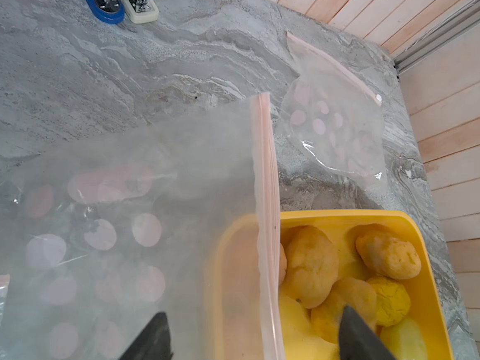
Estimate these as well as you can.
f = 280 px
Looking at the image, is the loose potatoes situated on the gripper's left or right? right
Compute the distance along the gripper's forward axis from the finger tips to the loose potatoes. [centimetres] approx. 16.7 centimeters
